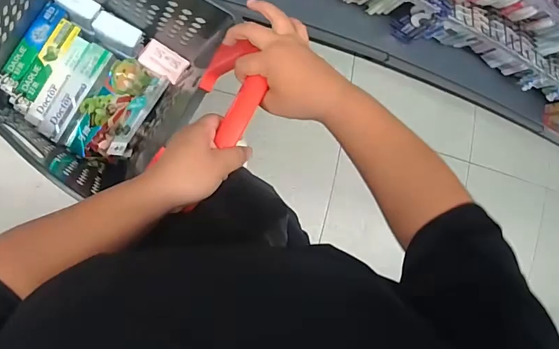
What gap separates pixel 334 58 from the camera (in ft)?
4.41

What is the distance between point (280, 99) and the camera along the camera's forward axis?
41.6 centimetres

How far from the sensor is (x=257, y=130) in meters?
1.24

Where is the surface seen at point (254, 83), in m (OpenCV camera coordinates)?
(-0.024, -0.093, 0.426)

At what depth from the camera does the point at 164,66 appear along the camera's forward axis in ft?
2.92

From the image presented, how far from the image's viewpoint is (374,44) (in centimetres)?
122.8

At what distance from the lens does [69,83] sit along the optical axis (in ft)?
2.68

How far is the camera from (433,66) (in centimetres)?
133.5

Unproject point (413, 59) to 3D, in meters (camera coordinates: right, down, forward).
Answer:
(0.455, -0.353, 1.308)

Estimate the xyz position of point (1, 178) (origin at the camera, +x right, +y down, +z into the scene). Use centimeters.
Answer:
(-79.6, 2.6, 103.8)

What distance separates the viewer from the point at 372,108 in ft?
1.32

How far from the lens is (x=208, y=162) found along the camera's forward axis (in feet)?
1.27
